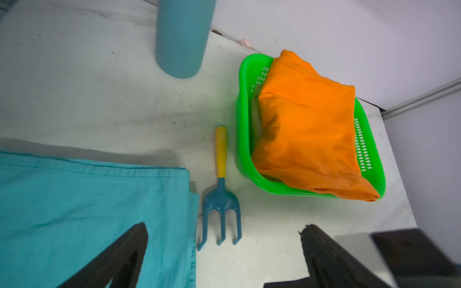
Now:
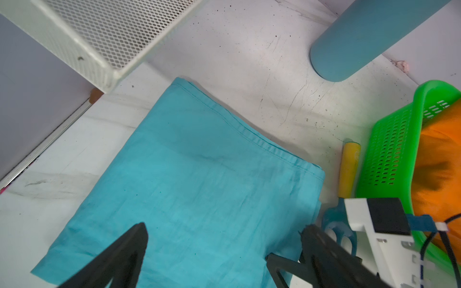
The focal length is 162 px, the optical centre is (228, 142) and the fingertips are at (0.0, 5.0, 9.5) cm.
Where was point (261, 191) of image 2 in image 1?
[130, 220]
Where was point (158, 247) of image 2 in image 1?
out of view
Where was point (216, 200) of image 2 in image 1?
[77, 261]
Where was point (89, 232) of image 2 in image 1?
out of view
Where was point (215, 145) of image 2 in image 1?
[58, 202]
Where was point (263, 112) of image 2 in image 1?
[123, 136]
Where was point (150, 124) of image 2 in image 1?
out of view
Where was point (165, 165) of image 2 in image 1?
out of view
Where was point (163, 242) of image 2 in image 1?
out of view
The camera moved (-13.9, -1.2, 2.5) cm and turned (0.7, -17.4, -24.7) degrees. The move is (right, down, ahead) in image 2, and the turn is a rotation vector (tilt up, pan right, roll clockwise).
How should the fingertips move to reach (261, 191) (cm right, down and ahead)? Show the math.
In image 1: (130, 220)
Lens distortion: small
Corrected for the turn = (130, 220) rotated by (-0.7, 17.4, 24.7) degrees = (167, 179)
Parallax in x = 167 − 261 = -94 px
Pixels from centre = 167 − 228 = -61 px
Depth = (focal length × move right − pixels from centre × move ahead) / parallax = (162 × (-13.9) − (-61) × 2.5) / (-94) = (-2251.8 − (-152.5)) / (-94) = -2099.3 / (-94) = 22.3 cm
Right of the camera ≈ 4.6 cm
Down from the camera ≈ 6.4 cm
From the fingertips = (right, down, depth) − fingertips = (4.6, 6.4, 22.3) − (0.0, 5.0, 9.5) = (4.6, 1.4, 12.8) cm
If I closed now, would that point be between the fingertips? no
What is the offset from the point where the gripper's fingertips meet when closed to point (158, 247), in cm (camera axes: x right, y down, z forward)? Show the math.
In image 1: out of view, so can't triangulate
Depth ≈ 18.8 cm
Right of the camera ≈ -8.2 cm
Down from the camera ≈ 11.6 cm
From the fingertips = (right, down, depth) − fingertips = (-8.2, 11.6, 18.8) − (0.0, 5.0, 9.5) = (-8.2, 6.6, 9.3) cm
If I closed now, would that point be between the fingertips? no
